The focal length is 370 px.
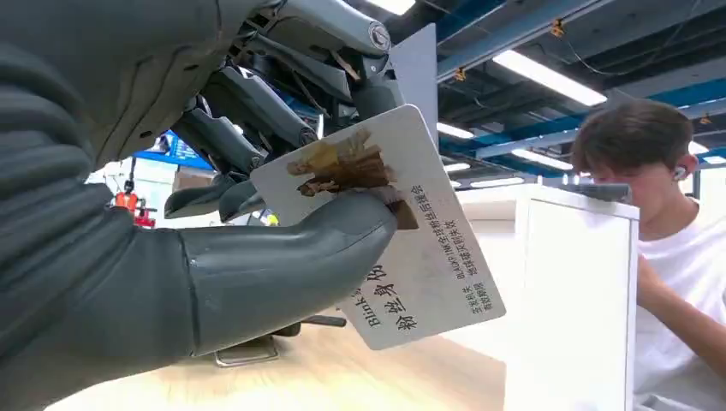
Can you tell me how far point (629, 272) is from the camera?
17.47 inches

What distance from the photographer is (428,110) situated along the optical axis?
564 mm

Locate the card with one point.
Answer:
(402, 232)
